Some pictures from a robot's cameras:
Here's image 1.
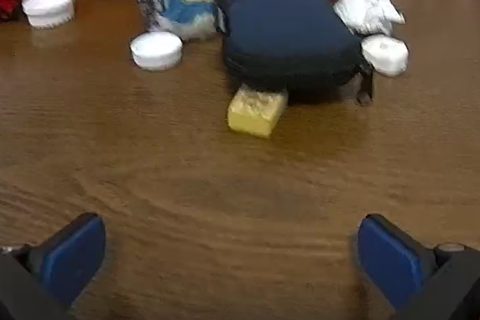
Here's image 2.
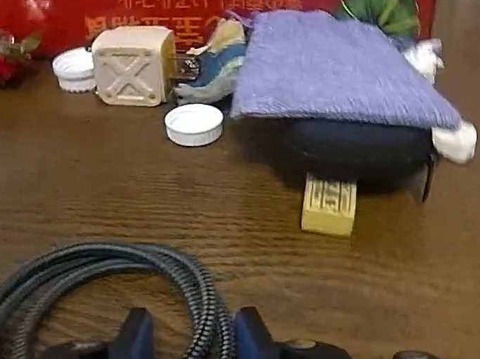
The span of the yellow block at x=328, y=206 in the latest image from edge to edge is 0.022 m.
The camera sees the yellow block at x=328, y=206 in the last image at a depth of 0.206 m.
